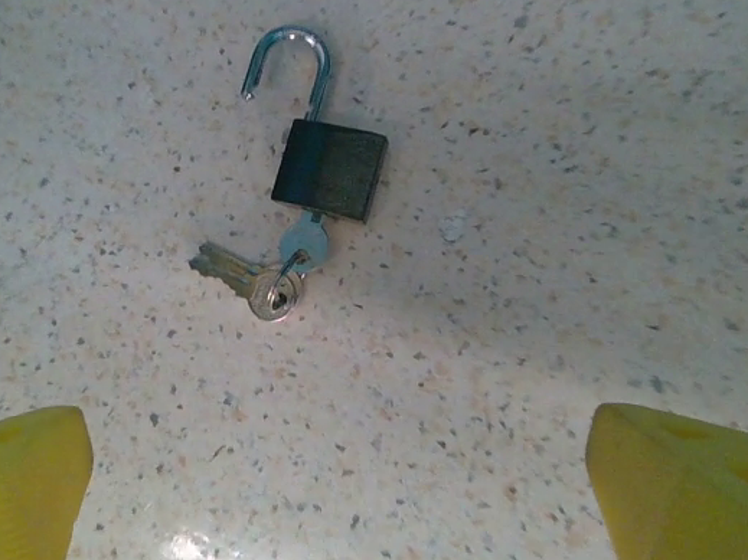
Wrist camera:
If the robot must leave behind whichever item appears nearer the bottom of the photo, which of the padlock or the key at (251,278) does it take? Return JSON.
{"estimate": "the padlock"}
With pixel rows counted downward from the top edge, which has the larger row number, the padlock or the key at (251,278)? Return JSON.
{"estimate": "the key"}
